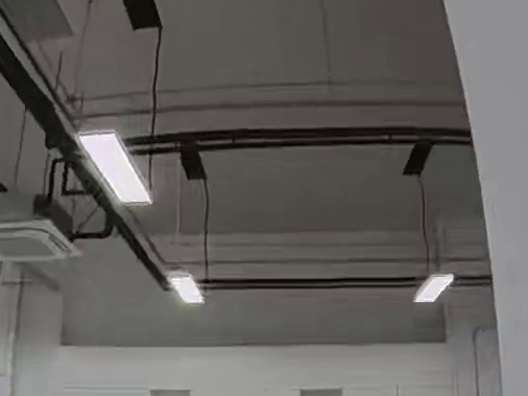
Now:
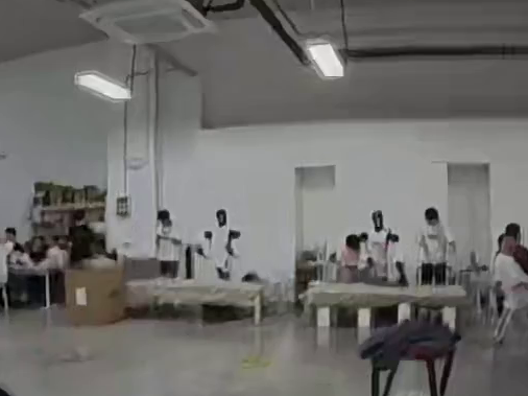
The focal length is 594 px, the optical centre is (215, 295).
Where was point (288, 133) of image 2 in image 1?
[146, 355]
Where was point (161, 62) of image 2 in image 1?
[26, 275]
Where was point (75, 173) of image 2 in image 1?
out of view
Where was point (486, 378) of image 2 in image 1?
out of view
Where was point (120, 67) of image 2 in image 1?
out of view
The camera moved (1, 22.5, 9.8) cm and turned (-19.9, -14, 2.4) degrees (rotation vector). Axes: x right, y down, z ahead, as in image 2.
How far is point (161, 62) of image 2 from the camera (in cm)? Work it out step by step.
Match in image 1: (26, 275)
Lens distortion: too large to triangulate
Depth ~ 839.3 cm
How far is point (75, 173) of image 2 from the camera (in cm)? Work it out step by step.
Match in image 1: out of view, so can't triangulate
Depth ~ 844.1 cm
